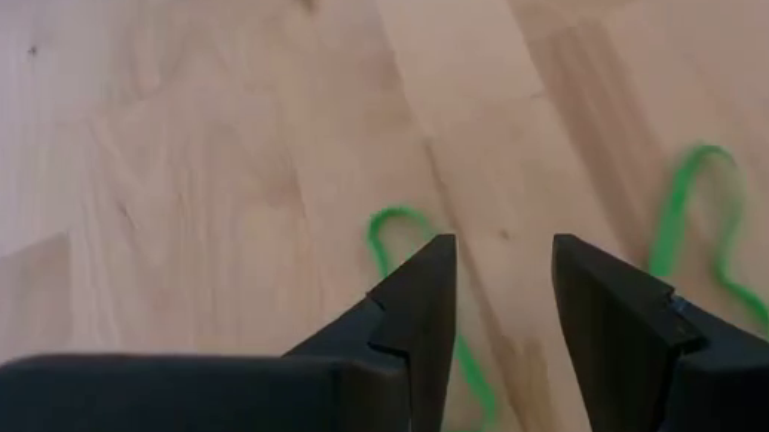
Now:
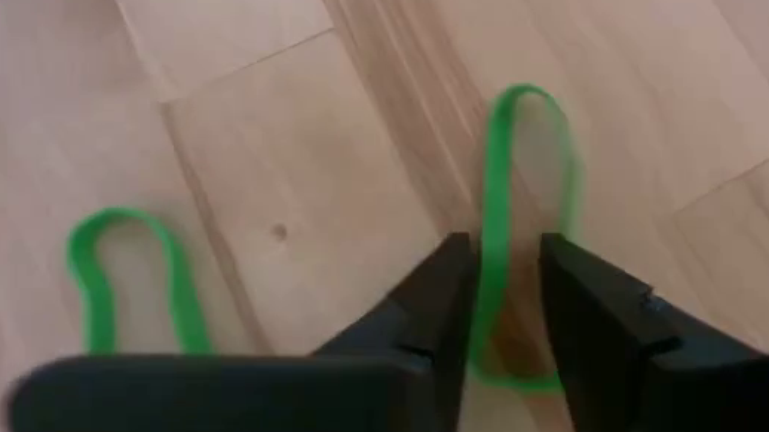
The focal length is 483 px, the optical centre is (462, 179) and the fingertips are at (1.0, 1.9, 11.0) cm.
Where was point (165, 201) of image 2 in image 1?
[425, 206]
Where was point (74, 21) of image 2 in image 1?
[365, 79]
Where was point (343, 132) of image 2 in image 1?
[551, 169]
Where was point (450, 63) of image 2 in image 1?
[638, 123]
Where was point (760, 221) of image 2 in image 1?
out of view
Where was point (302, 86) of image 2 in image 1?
[522, 132]
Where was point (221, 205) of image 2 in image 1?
[463, 213]
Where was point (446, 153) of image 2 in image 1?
[631, 190]
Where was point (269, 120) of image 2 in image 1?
[497, 156]
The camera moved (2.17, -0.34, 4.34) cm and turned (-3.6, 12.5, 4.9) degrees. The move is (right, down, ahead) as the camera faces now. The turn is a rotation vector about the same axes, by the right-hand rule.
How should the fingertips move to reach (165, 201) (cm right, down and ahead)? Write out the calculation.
Same point in image 1: (425, 206)
Lens distortion: small
Corrected for the turn = (425, 206) rotated by (3.6, -12.5, -4.9) degrees = (317, 184)
Shift in x = 317 - 165 = 152 px
Pixels from centre = 317 - 462 = -145 px
Depth = (focal length × move right - pixels from centre × move ahead) / shift = (483 × 2.17 - (-145) × 4.34) / 152 = (1048.11 - (-629.3)) / 152 = 1677.41 / 152 = 11.0 cm
Right of the camera = (x - centre x) × depth / focal length = (165 - 462) × 11.0 / 483 = -6.8 cm
Down from the camera = (y - centre y) × depth / focal length = (201 - 179) × 11.0 / 483 = 0.5 cm
From the fingertips = (right, down, depth) - fingertips = (-6.8, 0.5, 11.0) - (1.0, 1.9, 11.0) = (-7.8, -1.4, 0.0) cm
If I closed now, would that point be between the fingertips? no
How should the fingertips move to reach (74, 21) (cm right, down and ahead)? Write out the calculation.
Same point in image 1: (365, 79)
Lens distortion: small
Corrected for the turn = (365, 79) rotated by (3.6, -12.5, -4.9) degrees = (235, 52)
Shift in x = 235 - 74 = 161 px
Pixels from centre = 235 - 462 = -227 px
Depth = (focal length × move right - pixels from centre × move ahead) / shift = (483 × 2.17 - (-227) × 4.34) / 161 = (1048.11 - (-985.18)) / 161 = 2033.29 / 161 = 12.6 cm
Right of the camera ≈ -10.3 cm
Down from the camera ≈ -4.2 cm
From the fingertips = (right, down, depth) - fingertips = (-10.3, -4.2, 12.6) - (1.0, 1.9, 11.0) = (-11.3, -6.1, 1.6) cm
If I closed now, would that point be between the fingertips? no
